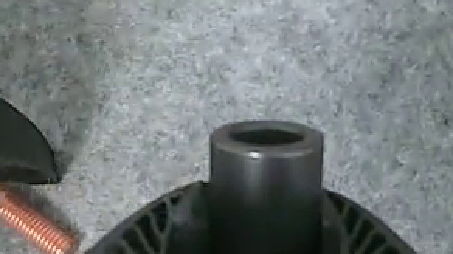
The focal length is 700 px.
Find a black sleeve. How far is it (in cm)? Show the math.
Pixel: (267, 239)
Edge pixels: (209, 236), (321, 238)
Size in the image = √((321 - 209)² + (238 - 236)²) = 112 px
Real size ≈ 1.9 cm
Depth = focal length × real size / size in the image = 700 × 1.9 / 112 = 11.9 cm
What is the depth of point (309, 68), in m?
0.23
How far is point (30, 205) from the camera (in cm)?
23.0
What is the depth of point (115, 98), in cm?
23.5
